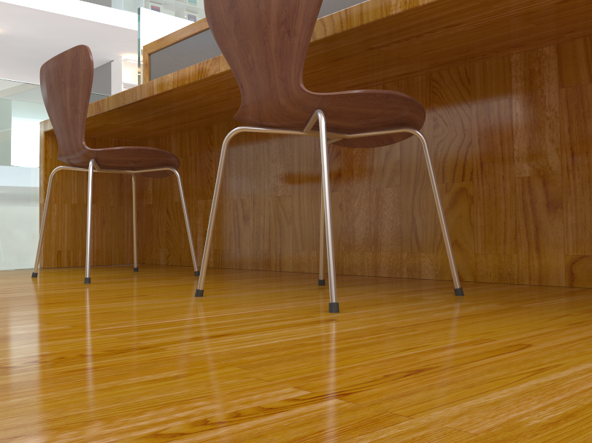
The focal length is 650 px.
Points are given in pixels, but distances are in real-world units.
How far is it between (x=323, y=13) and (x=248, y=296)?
1.15 meters

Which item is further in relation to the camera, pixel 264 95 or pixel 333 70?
pixel 333 70

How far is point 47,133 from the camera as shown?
8.70ft

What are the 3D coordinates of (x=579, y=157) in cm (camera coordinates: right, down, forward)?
(63, -14, 144)

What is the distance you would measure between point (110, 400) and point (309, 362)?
0.22 meters

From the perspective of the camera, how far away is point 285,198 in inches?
86.5

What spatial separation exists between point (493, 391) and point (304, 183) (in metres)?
1.61

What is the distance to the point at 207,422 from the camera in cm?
47

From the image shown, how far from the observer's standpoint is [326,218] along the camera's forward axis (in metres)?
1.11

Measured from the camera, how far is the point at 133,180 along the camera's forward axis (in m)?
2.28

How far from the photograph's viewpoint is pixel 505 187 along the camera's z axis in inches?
62.0

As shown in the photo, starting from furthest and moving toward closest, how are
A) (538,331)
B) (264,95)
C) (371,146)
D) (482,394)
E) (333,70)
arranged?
(333,70), (371,146), (264,95), (538,331), (482,394)

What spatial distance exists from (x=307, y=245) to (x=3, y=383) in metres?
1.55

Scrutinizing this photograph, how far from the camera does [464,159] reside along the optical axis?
1.66 metres

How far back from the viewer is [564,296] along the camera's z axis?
126cm

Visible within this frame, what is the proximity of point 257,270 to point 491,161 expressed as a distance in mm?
975

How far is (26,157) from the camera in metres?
2.65

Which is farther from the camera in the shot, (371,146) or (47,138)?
(47,138)

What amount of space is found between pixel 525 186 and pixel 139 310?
3.08ft

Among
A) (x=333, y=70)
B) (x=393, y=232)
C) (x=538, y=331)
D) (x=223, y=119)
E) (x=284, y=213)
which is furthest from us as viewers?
(x=223, y=119)

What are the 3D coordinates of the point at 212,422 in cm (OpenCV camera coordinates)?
(-6, 14, 47)

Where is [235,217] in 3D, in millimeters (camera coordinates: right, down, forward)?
(-225, -15, 2413)

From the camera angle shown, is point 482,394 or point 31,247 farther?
point 31,247
